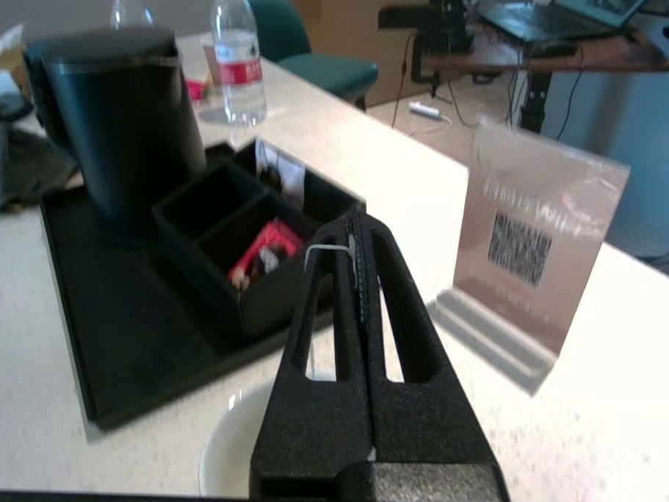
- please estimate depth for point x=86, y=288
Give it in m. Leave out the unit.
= 0.445
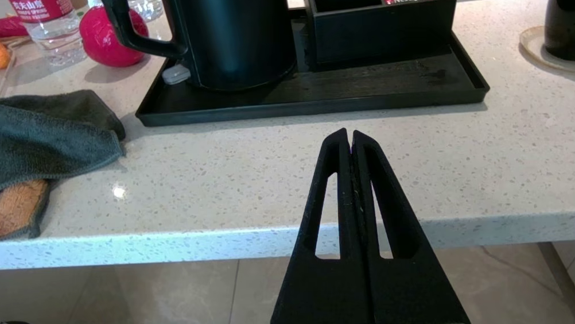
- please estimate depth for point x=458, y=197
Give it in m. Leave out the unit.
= 0.290
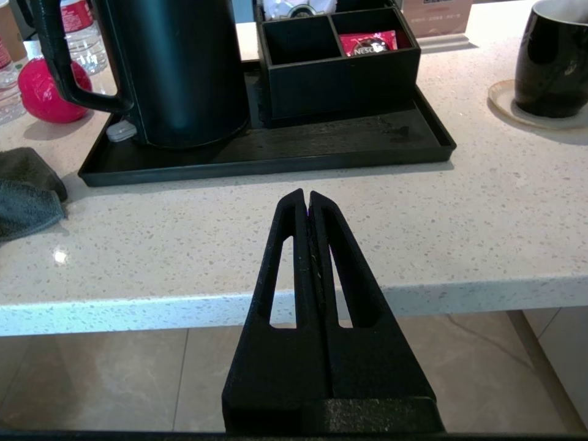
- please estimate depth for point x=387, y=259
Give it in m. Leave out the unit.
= 0.309
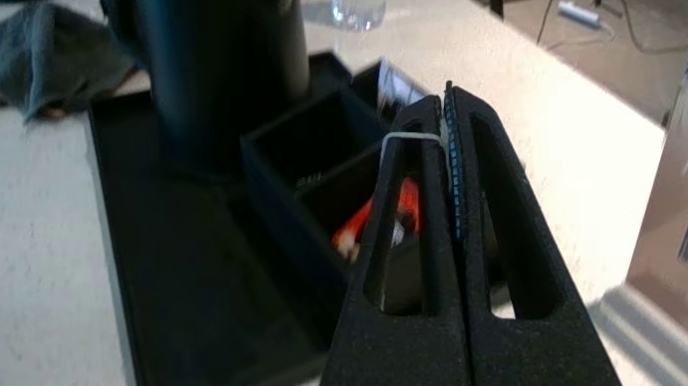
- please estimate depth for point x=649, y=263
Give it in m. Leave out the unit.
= 0.386
